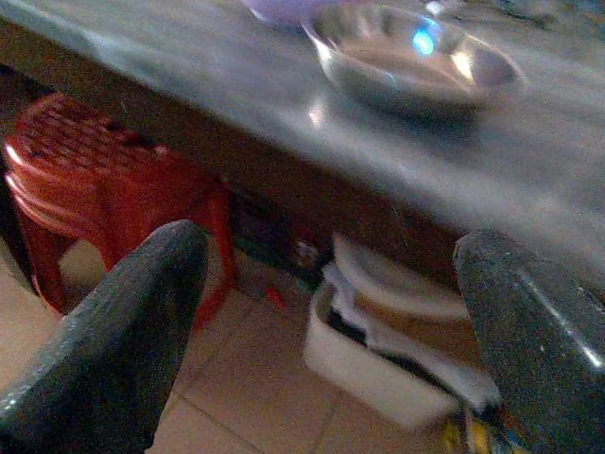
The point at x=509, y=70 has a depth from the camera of 0.269 meters.
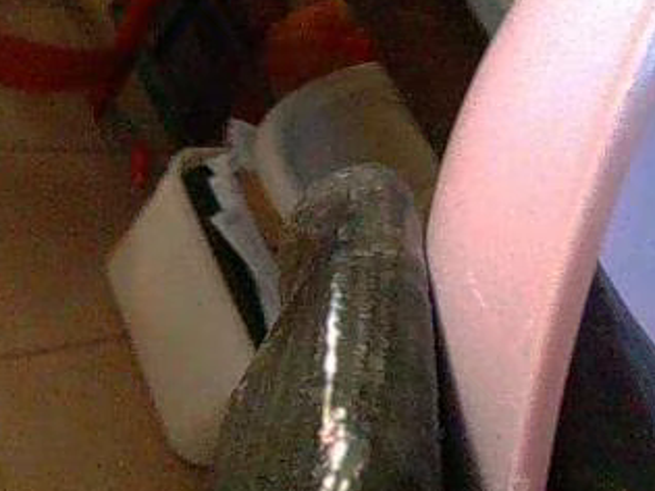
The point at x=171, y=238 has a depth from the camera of 0.968 meters.
